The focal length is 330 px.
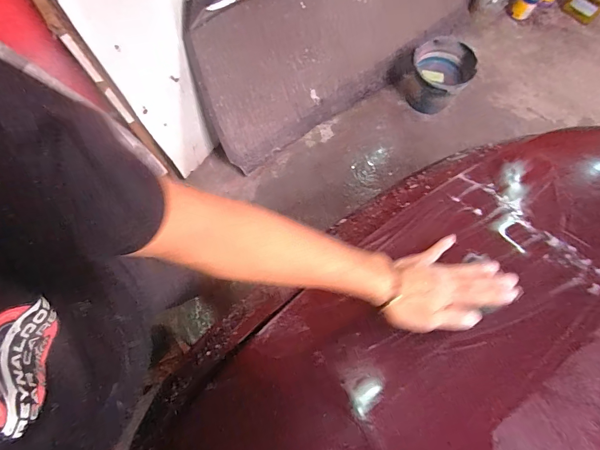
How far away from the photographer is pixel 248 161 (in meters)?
1.41

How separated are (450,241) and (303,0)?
1108 millimetres

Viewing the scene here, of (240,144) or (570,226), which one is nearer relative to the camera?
(570,226)

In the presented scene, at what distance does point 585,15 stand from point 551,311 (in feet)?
5.47

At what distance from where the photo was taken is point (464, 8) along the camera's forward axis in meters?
1.45

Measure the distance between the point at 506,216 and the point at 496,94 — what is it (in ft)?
3.99

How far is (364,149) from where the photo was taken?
4.928ft

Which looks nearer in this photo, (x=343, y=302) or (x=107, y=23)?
(x=343, y=302)

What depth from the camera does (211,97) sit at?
116.5 cm

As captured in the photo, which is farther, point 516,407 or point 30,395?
point 516,407

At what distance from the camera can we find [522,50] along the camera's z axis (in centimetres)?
153.9

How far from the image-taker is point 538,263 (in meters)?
0.46

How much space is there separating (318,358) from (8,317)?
0.36m

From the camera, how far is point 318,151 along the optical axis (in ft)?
5.08

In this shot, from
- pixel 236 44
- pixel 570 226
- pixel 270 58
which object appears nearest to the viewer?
pixel 570 226

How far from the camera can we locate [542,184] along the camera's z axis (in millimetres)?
542

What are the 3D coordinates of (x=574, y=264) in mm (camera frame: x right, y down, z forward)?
(371, 53, 454)

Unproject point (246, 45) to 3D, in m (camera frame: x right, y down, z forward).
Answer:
(-0.190, -0.631, 1.176)

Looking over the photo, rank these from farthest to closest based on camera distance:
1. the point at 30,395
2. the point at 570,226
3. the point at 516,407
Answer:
1. the point at 570,226
2. the point at 516,407
3. the point at 30,395

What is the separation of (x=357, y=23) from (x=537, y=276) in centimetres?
126.6

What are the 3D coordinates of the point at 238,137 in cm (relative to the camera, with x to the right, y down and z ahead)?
(-23.8, -34.0, 129.6)

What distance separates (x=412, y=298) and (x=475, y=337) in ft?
0.33

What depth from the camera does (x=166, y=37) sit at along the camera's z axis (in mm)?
976
